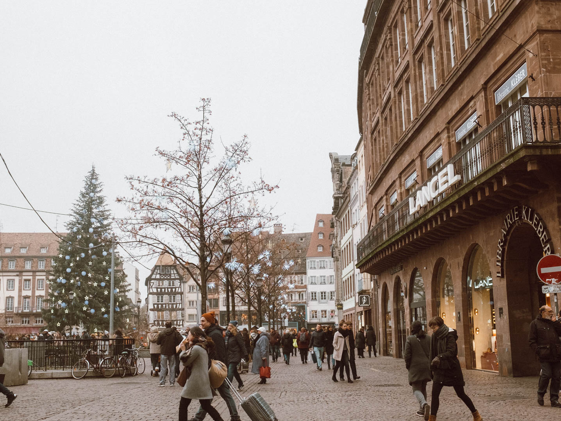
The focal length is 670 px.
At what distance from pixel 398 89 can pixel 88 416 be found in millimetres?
23891

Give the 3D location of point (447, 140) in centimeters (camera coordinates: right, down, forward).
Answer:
(596, -251, 2391)

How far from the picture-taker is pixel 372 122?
39979mm

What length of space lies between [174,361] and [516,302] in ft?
33.1

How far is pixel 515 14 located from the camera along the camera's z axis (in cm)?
1748

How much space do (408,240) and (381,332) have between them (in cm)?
1385

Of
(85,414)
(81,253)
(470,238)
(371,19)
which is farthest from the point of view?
(81,253)

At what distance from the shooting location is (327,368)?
2854 cm

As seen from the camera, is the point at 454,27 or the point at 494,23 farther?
the point at 454,27

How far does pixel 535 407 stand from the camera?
1161 centimetres

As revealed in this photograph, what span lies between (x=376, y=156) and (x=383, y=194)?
13.8 feet

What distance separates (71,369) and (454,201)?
593 inches

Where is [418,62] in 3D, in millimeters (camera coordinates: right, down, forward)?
(5878, -6284, 28497)

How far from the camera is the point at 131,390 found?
18661mm

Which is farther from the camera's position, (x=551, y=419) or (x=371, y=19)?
(x=371, y=19)

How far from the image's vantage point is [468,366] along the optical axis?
22512mm

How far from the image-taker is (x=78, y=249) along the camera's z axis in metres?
67.5

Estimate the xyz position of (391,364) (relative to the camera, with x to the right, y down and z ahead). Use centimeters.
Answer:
(472, 653, 2859)

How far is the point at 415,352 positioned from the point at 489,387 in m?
5.59

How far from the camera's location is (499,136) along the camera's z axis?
16903 mm

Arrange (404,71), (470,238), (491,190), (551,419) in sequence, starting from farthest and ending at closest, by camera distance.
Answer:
(404,71)
(470,238)
(491,190)
(551,419)

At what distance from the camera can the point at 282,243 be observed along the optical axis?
44.5 metres

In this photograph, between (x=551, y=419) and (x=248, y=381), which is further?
(x=248, y=381)
